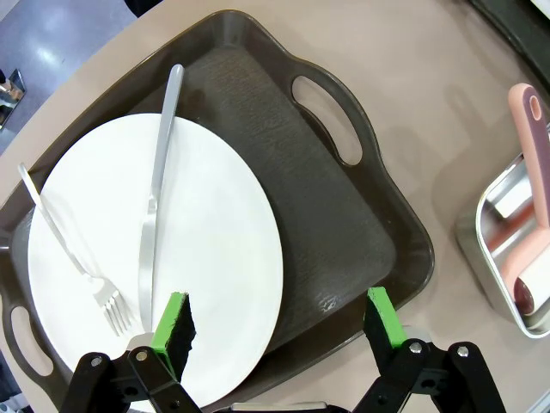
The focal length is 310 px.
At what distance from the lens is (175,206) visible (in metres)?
0.23

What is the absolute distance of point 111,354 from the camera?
231 millimetres

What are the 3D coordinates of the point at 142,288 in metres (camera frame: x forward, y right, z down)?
(0.234, -0.108, 0.063)

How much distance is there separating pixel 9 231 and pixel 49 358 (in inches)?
5.95

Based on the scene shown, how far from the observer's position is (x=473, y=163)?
0.23 metres

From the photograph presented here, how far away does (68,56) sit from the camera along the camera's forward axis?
49.76 inches

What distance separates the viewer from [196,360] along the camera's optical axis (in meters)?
0.22

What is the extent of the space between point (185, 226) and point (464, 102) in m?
0.27

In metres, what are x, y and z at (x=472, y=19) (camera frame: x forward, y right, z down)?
(0.242, 0.214, -0.207)

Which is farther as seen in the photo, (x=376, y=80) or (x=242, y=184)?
(x=376, y=80)

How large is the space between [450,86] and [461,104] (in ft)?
0.06

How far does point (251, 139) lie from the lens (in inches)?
9.69

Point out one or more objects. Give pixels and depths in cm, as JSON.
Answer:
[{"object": "knife", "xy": [159, 189], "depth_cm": 23.5}, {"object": "tray", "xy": [343, 216], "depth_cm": 23.2}]

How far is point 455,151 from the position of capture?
0.23 metres

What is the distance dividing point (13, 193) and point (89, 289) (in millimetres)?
146

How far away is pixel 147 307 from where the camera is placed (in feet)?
0.76

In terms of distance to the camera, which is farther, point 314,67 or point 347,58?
point 347,58
